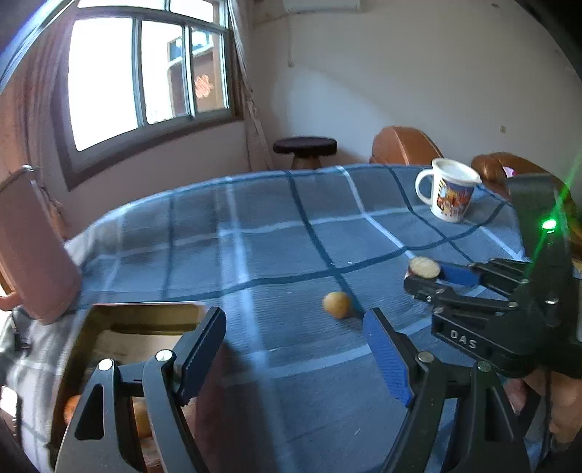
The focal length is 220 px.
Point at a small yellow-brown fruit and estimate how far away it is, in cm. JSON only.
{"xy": [336, 302], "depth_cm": 19.7}
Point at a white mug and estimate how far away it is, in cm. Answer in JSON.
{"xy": [455, 181], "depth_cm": 28.7}
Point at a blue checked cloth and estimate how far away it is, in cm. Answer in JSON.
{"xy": [259, 247], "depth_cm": 29.2}
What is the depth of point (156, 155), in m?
1.12
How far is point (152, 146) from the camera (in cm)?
106.6
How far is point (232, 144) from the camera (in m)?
1.95
